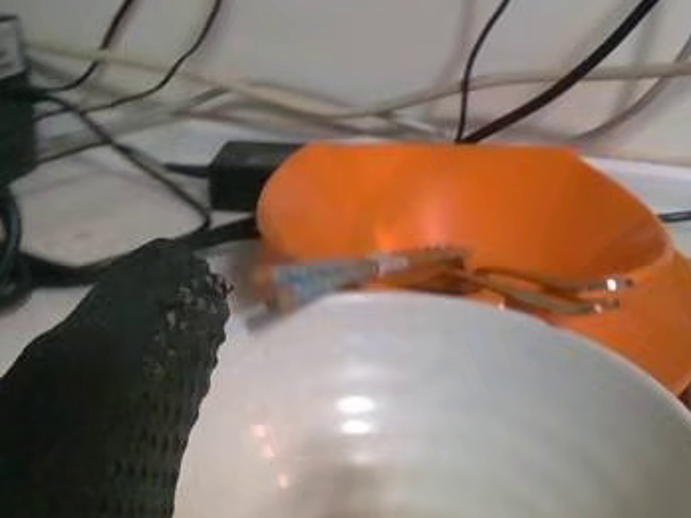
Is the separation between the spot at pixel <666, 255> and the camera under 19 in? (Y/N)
Y
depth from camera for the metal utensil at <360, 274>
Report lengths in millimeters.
About 286 mm from the camera.
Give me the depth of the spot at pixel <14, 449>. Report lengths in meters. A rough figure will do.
It's 0.07 m away.
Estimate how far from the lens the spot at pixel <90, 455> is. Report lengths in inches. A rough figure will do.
I'd say 3 in.
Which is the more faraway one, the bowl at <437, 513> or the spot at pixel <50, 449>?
Probably the bowl at <437, 513>.
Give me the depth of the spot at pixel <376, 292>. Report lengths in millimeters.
It's 273 mm away.
